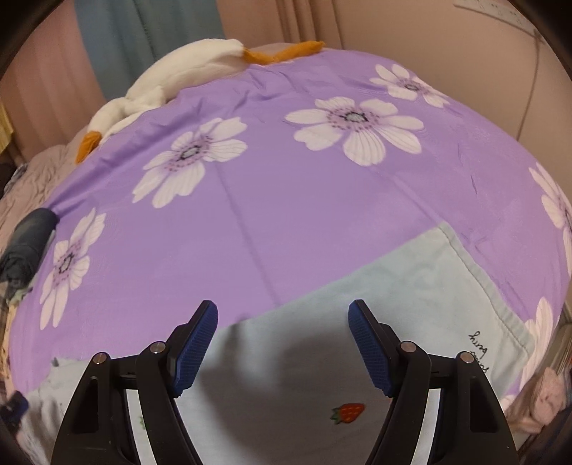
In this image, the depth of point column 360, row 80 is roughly 0.408 m.
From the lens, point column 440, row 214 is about 0.173 m away.
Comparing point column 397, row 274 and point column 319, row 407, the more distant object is point column 397, row 274.
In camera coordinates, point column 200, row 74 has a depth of 0.467 m.
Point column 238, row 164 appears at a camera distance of 0.281 m.
